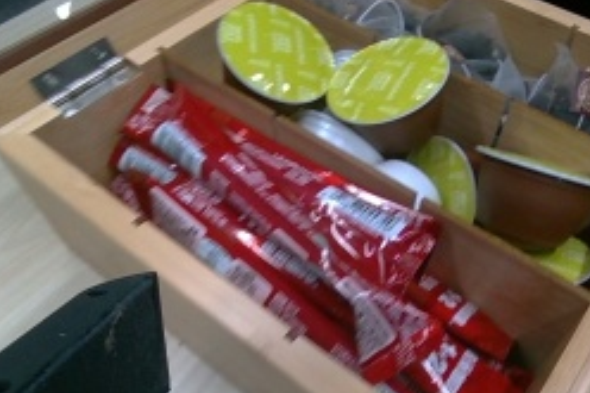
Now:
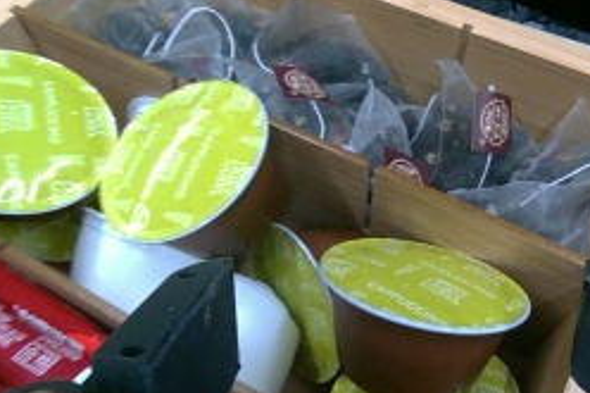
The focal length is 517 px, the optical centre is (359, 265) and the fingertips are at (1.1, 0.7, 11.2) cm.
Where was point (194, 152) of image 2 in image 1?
[398, 74]
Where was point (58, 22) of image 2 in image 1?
out of view
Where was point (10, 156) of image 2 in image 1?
[278, 65]
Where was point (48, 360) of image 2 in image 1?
[305, 179]
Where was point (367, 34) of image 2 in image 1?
[501, 27]
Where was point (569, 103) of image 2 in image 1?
out of view
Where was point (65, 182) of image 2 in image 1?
[305, 88]
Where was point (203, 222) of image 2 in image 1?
[405, 113]
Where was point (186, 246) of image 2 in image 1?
[372, 140]
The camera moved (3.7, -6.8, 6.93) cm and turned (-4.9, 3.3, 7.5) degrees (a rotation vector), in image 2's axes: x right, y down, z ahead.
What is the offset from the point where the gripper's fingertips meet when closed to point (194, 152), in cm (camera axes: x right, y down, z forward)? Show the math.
In image 1: (398, 74)
Lens distortion: small
Corrected for the turn = (398, 74) rotated by (4.9, -3.3, -7.5) degrees = (340, 21)
Shift in x = 340 - 194 = 146 px
Pixels from centre = 340 - 359 = -19 px
Depth = (focal length · move right - pixels from centre · move ahead) / shift = (517 · 3.7 - (-19) · 6.93) / 146 = (1912.9 - (-131.67)) / 146 = 2044.57 / 146 = 14.0 cm
Right of the camera = (x - centre x) · depth / focal length = (194 - 359) · 14.0 / 517 = -4.5 cm
Down from the camera = (y - centre y) · depth / focal length = (152 - 265) · 14.0 / 517 = -3.1 cm
Offset = (right, down, depth) - fingertips = (-4.5, -3.1, 14.0) - (1.1, 0.7, 11.2) = (-5.6, -3.8, 2.8) cm
Between the fingers? no
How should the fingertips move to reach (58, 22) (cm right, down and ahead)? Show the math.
In image 1: out of view, so can't triangulate
Estimated depth ≈ 17.4 cm
Right of the camera ≈ -10.3 cm
Down from the camera ≈ -8.3 cm
Offset = (right, down, depth) - fingertips = (-10.3, -8.3, 17.4) - (1.1, 0.7, 11.2) = (-11.4, -9.0, 6.2) cm
Between the fingers? no
